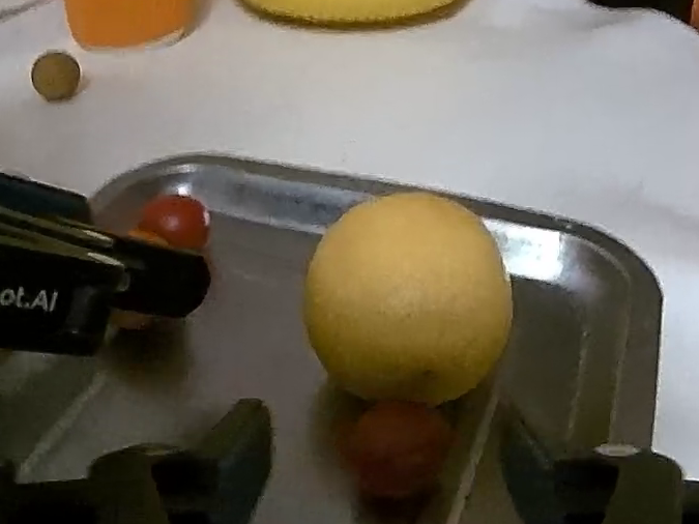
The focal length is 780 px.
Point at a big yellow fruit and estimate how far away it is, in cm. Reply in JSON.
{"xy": [408, 301], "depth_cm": 18.7}
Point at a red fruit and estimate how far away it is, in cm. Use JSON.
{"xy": [397, 446], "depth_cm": 17.7}
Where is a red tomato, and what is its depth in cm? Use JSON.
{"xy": [178, 222], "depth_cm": 25.9}
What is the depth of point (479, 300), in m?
0.19
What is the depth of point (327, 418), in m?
0.21
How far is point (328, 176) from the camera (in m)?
0.29
